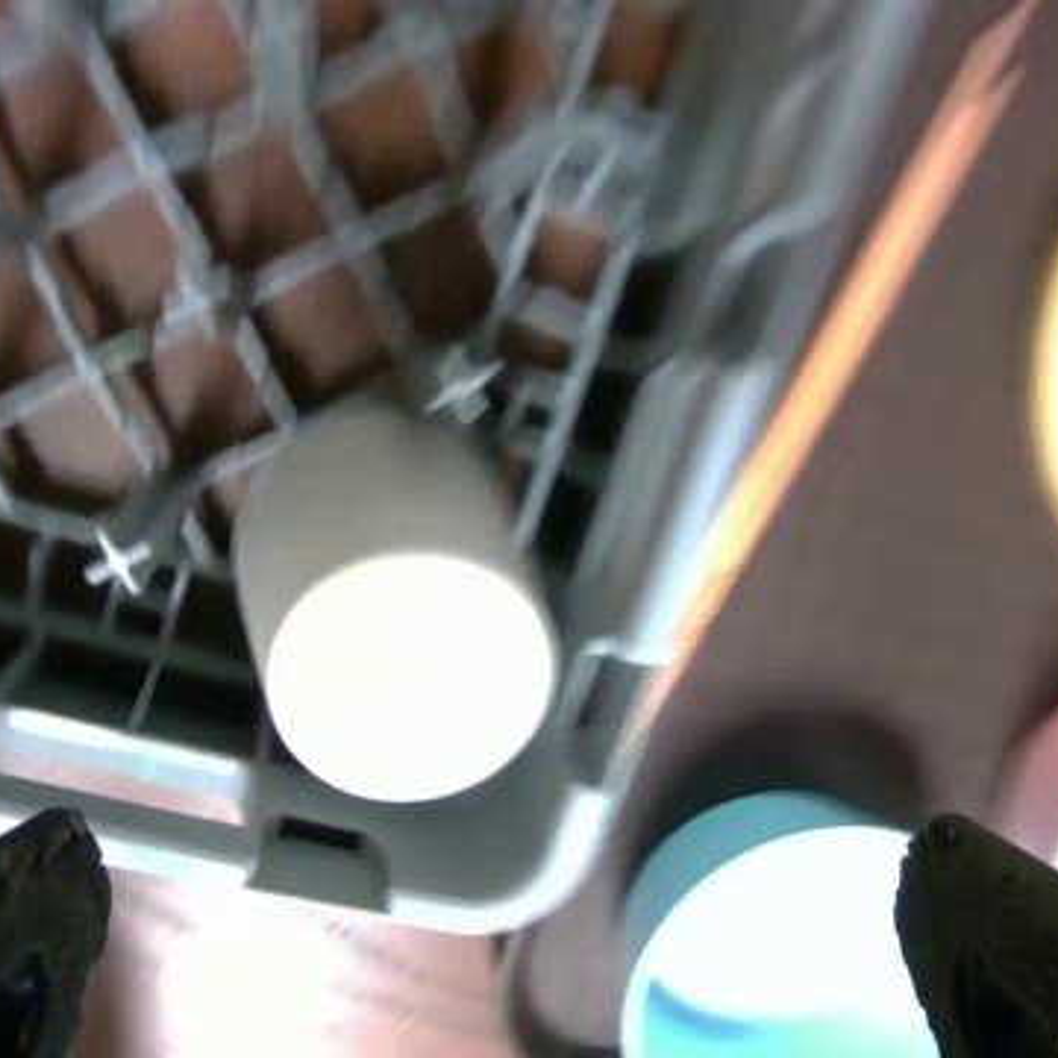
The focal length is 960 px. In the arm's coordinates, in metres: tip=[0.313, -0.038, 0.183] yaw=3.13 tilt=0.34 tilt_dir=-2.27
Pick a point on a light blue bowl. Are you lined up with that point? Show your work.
Light blue bowl: pixel (768, 974)
Spot straight below the gripper: (385, 617)
Gap right in the picture ~ 0.147 m
Gap up in the picture ~ -0.170 m
Picture right, in the arm's axes = (cos(yaw), sin(yaw)) = (cos(3.13), sin(3.13)) = (-1.000, 0.012)
Picture up, in the arm's axes = (-sin(yaw), cos(yaw)) = (-0.012, -1.000)
Move = gap right * picture right + gap up * picture up = 0.147 * (-1.000, 0.012) + (-0.170) * (-0.012, -1.000) = (-0.145, 0.172) m
Goal = tip + move = (0.313, -0.038) + (-0.145, 0.172) = (0.168, 0.134) m
Length of the move = sqrt((-0.145)**2 + 0.172**2) = 0.225 m
Lined up (within 0.02 m)? 0.225 >= 0.02, so no
